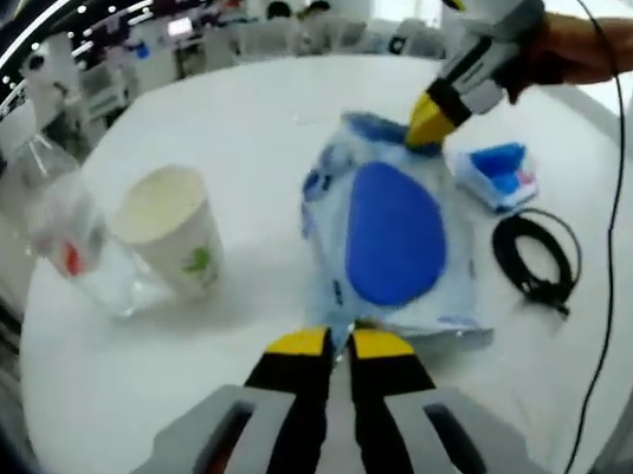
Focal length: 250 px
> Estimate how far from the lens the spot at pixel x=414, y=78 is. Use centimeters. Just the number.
57.8
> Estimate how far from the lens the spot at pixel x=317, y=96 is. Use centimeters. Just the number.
43.9
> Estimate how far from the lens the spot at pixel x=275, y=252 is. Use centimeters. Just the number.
20.1
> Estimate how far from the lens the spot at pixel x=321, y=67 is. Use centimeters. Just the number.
62.8
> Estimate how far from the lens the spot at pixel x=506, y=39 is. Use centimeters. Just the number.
9.6
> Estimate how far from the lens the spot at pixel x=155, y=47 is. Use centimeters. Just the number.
262.3
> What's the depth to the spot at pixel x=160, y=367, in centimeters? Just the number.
13.7
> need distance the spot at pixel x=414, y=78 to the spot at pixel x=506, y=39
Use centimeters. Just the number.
59.3
